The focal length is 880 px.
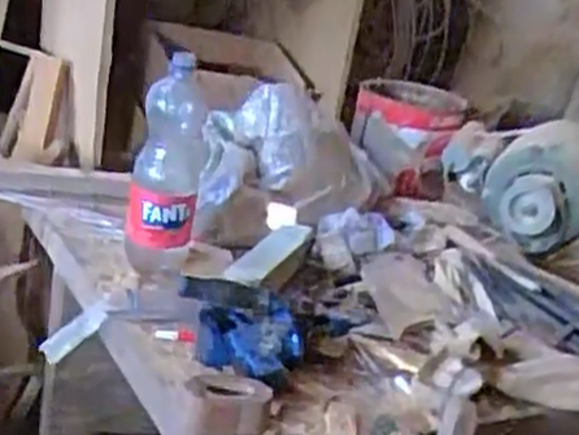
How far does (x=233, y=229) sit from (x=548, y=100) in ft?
4.536

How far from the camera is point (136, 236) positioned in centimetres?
106.6

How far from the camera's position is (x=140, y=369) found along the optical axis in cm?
90.7

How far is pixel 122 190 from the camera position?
4.019ft

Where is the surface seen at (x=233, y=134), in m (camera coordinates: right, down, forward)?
(-0.083, -0.120, 1.292)

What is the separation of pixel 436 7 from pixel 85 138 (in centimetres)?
75.7

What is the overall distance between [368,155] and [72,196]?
17.17 inches

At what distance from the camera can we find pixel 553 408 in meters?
0.963

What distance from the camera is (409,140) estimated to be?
4.495ft

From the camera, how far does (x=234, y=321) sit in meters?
0.930

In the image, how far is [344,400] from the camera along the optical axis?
0.884 metres

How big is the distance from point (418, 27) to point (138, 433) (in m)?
1.055

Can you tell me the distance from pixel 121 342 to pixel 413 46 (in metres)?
1.252

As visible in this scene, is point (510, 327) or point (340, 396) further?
point (510, 327)

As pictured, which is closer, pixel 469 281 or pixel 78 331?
pixel 78 331

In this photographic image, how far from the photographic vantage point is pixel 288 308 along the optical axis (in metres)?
0.949

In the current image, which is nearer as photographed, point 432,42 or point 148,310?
point 148,310

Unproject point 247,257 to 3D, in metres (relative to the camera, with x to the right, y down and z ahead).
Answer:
(-0.050, 0.048, 1.034)

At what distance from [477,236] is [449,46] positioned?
83.1cm

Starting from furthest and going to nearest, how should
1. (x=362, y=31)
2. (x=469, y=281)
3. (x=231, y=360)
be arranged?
(x=362, y=31) → (x=469, y=281) → (x=231, y=360)

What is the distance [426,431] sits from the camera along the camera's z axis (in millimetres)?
870

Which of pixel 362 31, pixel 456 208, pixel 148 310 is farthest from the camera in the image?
pixel 362 31

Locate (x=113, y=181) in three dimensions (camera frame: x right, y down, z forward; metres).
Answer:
(-0.245, -0.051, 1.221)
